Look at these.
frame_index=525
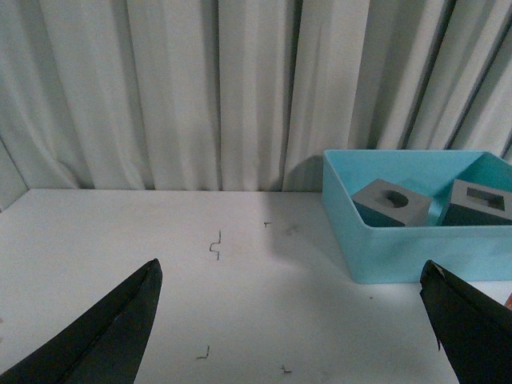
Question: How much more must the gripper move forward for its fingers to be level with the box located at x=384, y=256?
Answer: 23.5 cm.

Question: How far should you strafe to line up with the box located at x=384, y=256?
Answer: 15.5 cm right.

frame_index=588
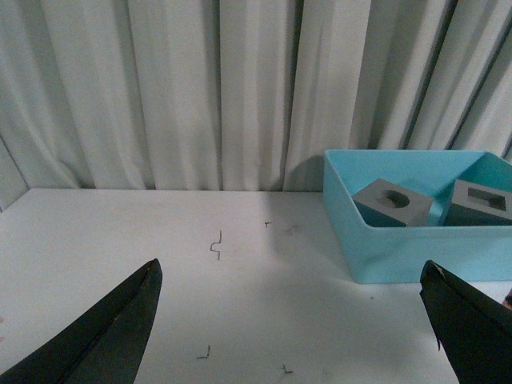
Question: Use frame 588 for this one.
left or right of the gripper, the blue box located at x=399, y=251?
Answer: Right.

